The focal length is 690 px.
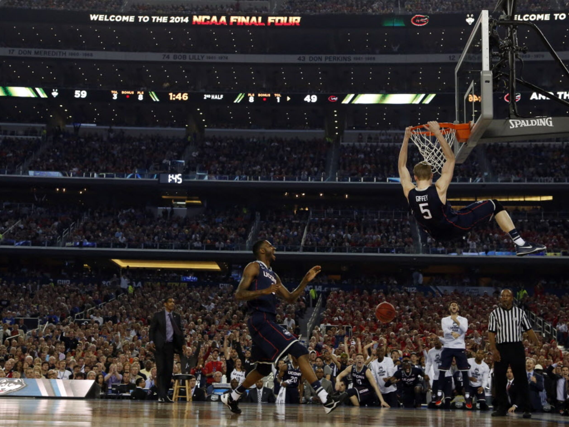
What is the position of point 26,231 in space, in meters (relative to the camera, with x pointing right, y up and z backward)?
(-15.12, -1.06, -40.90)

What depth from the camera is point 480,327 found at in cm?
2519

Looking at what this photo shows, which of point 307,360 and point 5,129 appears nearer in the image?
point 307,360

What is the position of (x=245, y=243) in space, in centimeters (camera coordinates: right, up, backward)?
(-227, -176, -4014)

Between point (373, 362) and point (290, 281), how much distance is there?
81.7ft

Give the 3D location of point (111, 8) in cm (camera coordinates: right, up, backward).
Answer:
(-1220, 1449, -4908)

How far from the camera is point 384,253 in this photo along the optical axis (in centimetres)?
3892

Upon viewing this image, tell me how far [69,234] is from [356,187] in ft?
57.0

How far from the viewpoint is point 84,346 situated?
71.7 feet

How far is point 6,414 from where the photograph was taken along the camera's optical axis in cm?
806

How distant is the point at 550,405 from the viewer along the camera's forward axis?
16121 millimetres

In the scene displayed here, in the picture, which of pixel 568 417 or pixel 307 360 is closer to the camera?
pixel 307 360

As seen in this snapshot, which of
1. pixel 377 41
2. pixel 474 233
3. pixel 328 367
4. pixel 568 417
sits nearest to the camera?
pixel 568 417

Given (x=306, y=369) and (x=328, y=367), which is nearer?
(x=306, y=369)

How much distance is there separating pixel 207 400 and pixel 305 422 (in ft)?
33.1

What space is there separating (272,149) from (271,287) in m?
38.8

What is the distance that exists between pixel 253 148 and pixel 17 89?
1612cm

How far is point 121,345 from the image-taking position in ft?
78.3

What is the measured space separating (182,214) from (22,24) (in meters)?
17.5

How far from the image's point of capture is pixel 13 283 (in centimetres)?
3944

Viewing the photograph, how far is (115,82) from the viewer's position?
50390 mm

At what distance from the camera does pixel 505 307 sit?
1175cm

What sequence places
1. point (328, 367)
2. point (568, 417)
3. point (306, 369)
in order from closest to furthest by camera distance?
point (306, 369) < point (568, 417) < point (328, 367)
